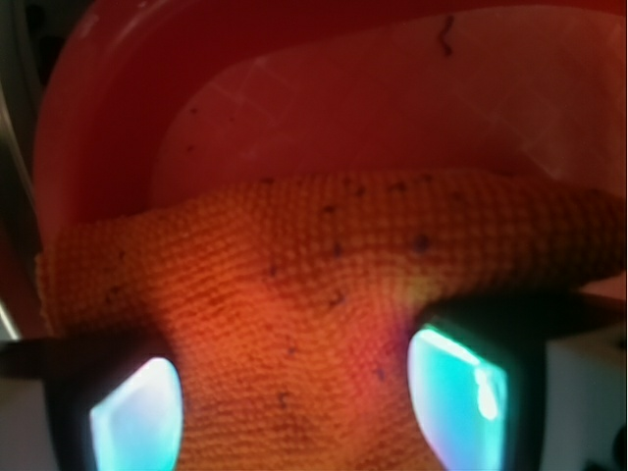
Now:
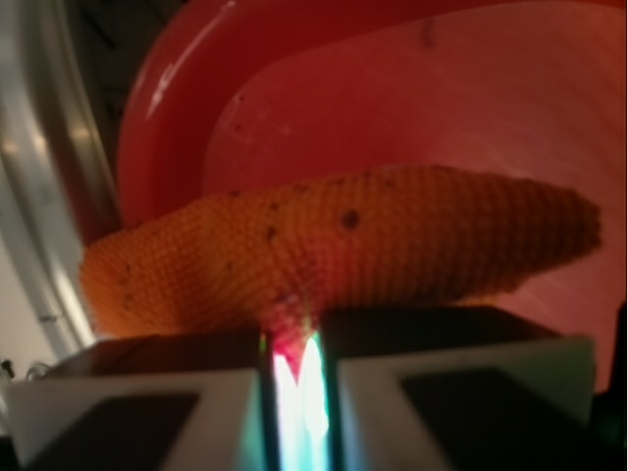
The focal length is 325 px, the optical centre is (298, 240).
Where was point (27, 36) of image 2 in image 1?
out of view
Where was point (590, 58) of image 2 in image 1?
out of view
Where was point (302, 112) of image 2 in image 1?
[264, 134]
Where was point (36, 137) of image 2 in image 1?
out of view
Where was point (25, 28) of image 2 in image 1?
out of view
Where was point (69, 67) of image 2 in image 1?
out of view
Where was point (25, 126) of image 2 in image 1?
out of view
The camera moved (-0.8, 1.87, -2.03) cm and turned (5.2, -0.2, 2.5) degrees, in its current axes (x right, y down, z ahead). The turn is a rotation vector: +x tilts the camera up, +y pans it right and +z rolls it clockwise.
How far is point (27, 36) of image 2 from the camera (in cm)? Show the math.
Match in image 1: out of view, so can't triangulate
Depth ~ 7.3 cm
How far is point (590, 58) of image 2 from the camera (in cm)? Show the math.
Match in image 1: out of view, so can't triangulate
Depth ~ 6.7 cm
